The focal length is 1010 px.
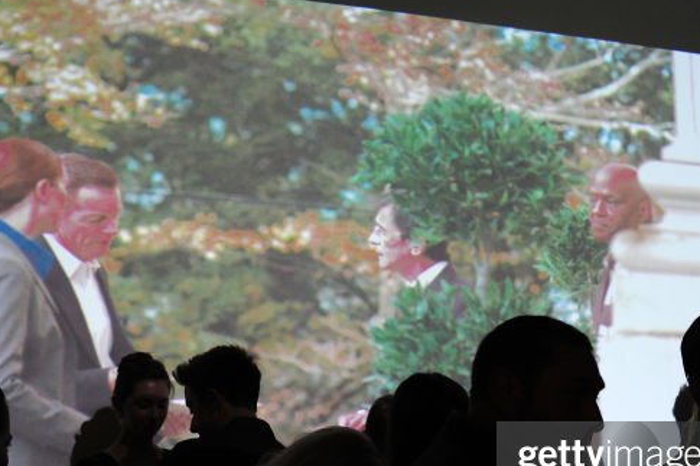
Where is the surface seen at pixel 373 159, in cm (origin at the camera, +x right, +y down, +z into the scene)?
(11, -35, 487)

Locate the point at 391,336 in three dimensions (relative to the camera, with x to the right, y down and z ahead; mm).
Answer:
(198, 491, 4753)

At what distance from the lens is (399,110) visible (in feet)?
16.3

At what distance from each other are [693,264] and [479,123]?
1277 millimetres

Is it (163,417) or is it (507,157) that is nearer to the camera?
(163,417)

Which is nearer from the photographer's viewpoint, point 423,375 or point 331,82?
point 423,375

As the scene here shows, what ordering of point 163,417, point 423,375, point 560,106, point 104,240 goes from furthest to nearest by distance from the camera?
1. point 560,106
2. point 104,240
3. point 163,417
4. point 423,375

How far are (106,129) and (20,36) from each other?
1.68 ft

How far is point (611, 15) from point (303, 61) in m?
1.53

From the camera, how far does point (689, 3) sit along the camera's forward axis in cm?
510

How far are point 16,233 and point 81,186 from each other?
0.34 m

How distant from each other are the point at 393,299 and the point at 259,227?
0.72 meters

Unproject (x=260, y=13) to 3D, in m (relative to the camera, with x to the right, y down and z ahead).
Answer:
(-0.41, -1.01, 4.76)

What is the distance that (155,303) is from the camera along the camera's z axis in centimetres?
442

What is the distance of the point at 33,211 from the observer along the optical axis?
4.27 meters

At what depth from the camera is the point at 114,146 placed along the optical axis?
4448 mm

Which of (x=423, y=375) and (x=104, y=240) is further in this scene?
(x=104, y=240)

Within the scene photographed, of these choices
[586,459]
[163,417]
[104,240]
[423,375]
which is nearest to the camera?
[586,459]

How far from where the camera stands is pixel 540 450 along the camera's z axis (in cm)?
171

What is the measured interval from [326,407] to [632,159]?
203cm

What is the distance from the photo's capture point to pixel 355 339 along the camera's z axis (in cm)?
473

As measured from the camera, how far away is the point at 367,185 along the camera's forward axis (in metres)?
4.83

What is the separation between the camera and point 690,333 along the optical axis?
1.85 metres
